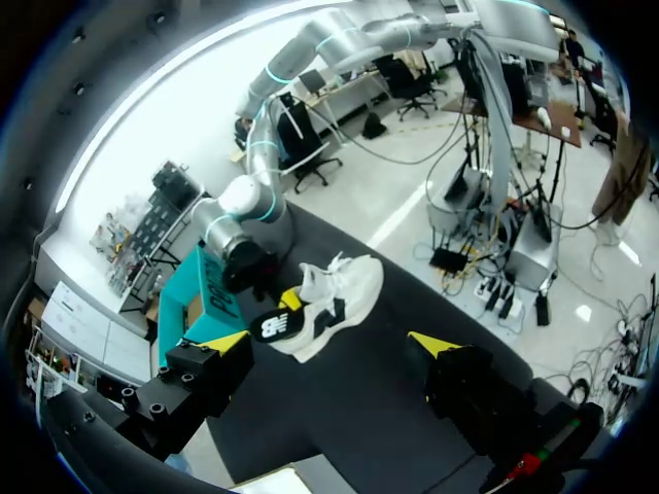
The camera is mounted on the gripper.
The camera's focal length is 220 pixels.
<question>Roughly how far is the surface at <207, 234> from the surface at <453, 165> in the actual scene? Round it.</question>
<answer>2.00 meters</answer>
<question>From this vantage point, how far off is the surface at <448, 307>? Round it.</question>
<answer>0.37 meters</answer>
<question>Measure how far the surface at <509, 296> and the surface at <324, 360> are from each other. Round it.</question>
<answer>0.92 meters</answer>
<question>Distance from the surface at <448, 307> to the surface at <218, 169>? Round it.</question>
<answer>3.22 meters</answer>
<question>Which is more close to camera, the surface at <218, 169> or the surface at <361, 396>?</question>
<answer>the surface at <361, 396></answer>
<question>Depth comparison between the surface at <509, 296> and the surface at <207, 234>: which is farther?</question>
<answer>the surface at <509, 296></answer>
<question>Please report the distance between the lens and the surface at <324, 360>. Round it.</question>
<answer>0.42 meters</answer>
